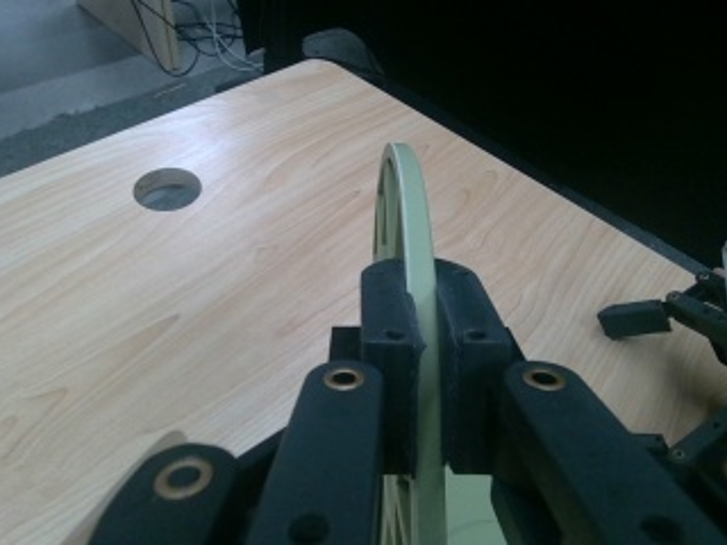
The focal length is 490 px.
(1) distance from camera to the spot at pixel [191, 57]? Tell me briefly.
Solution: It's roughly 1.640 m from the lens.
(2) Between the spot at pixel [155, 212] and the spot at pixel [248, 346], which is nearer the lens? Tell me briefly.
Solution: The spot at pixel [248, 346], it seems.
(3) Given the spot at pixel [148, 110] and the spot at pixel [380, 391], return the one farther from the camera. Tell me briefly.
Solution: The spot at pixel [148, 110] is more distant.
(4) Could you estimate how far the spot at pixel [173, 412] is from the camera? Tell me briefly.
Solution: The depth is 0.267 m.
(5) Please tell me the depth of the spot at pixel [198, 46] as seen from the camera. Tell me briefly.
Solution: The camera is 1.686 m from the spot at pixel [198, 46].
